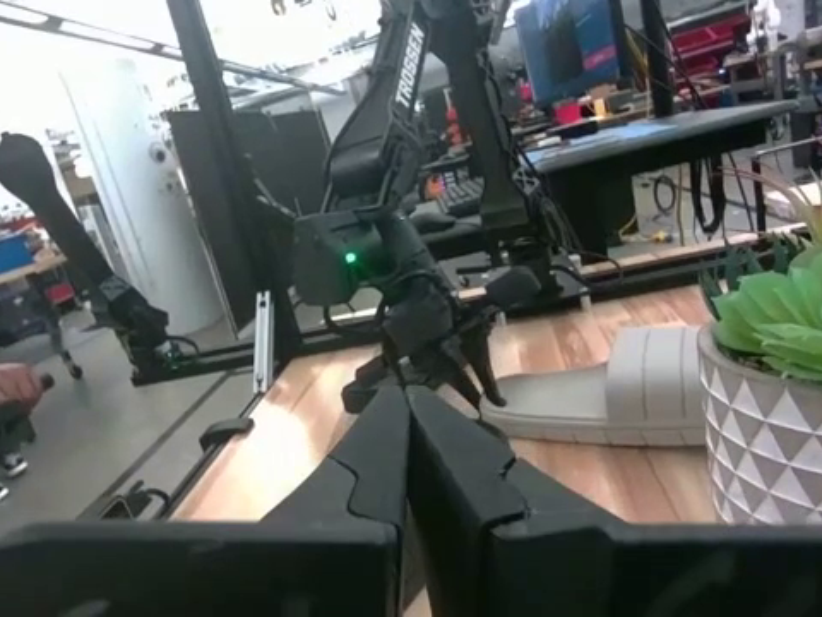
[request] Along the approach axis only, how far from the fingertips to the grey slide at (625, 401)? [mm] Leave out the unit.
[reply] 259
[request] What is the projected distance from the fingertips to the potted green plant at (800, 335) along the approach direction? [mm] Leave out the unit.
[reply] 95
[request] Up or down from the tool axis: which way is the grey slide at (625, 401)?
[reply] down
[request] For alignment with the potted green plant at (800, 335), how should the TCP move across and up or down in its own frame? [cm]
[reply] right 15.7, down 2.5
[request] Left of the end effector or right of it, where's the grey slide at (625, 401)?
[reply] right
